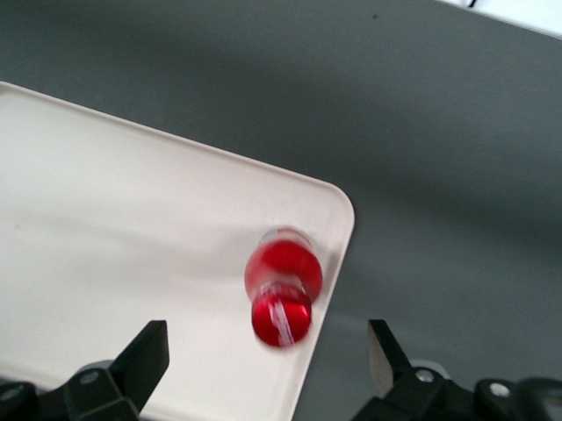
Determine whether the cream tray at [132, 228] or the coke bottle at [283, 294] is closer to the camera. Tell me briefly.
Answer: Closer: the coke bottle
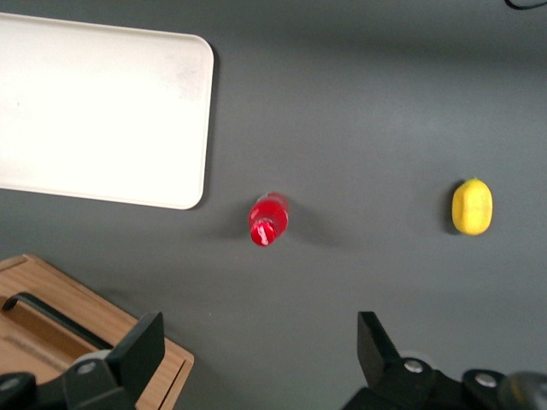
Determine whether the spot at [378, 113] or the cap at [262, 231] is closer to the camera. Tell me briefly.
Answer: Closer: the cap at [262, 231]
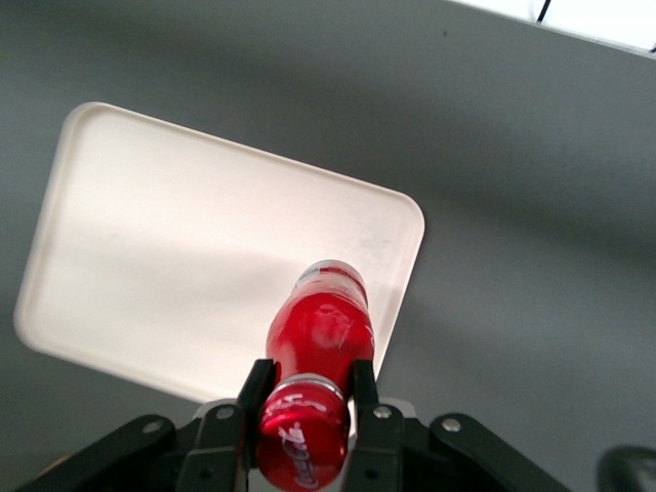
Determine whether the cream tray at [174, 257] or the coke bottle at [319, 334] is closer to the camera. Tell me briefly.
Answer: Closer: the coke bottle
